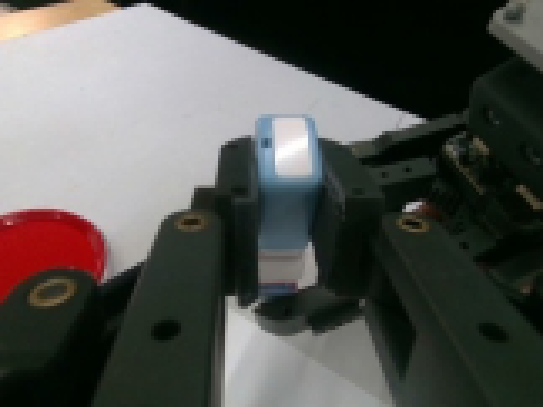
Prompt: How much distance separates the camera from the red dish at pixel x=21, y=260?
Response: Approx. 0.188 metres

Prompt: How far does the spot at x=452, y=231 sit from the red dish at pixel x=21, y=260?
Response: Approx. 0.212 metres

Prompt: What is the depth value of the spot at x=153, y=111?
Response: Approx. 0.333 metres

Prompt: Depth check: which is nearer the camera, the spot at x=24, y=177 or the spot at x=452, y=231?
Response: The spot at x=452, y=231

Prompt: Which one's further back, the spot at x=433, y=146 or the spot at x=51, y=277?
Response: The spot at x=433, y=146

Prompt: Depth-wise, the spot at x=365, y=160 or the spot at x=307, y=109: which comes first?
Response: The spot at x=365, y=160

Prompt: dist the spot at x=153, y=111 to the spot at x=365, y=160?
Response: Approx. 0.233 metres

